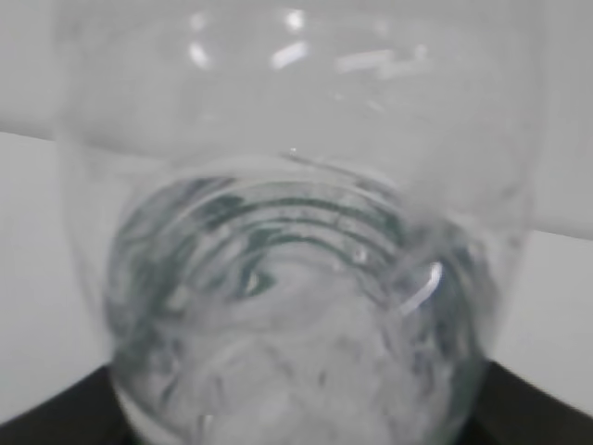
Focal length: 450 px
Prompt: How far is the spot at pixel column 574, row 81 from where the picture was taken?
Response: 35cm.

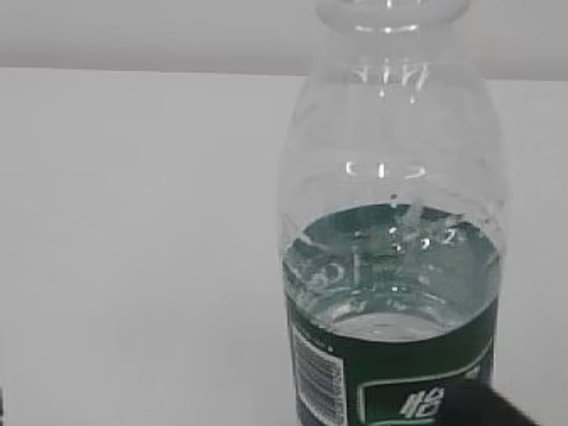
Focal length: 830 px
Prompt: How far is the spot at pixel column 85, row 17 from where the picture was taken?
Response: 55cm.

